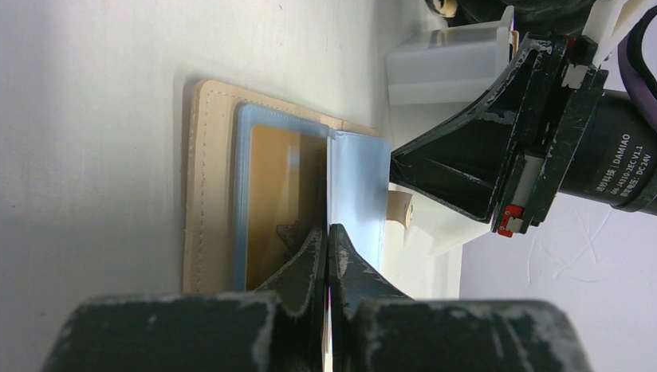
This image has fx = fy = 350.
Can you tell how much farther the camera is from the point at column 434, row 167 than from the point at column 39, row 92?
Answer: 136mm behind.
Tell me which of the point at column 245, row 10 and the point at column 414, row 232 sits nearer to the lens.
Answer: The closer one is the point at column 245, row 10.
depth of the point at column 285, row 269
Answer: That's 95mm.
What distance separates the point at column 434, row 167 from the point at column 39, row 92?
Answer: Looks like 185mm.
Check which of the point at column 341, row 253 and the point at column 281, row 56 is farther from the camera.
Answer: Farther: the point at column 281, row 56
